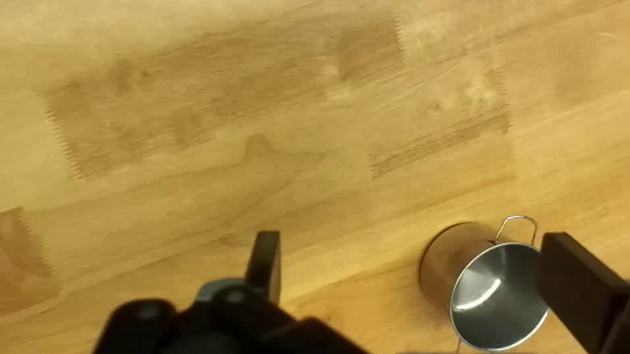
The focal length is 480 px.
Depth of the spot at x=563, y=345 from the viewer? -> 49.8 centimeters.
I'd like the distance from the camera to the spot at x=143, y=90. -> 36.2 centimeters.
Which of the spot at x=526, y=314 or the spot at x=14, y=28 is the shorter distance from the camera? -> The spot at x=14, y=28.
Work out how far the spot at x=596, y=332 is from the camera's viewpoint. -> 12.6 centimeters.
Can you estimate how far the spot at x=612, y=297 is from the spot at x=563, y=345? -> 44.4 centimeters.
Compare the depth of the spot at x=362, y=144 and the spot at x=612, y=297; which is closer to the camera? -> The spot at x=612, y=297.
How far does the spot at x=14, y=28 sit from the spot at x=596, y=332? -> 37.9 centimeters.
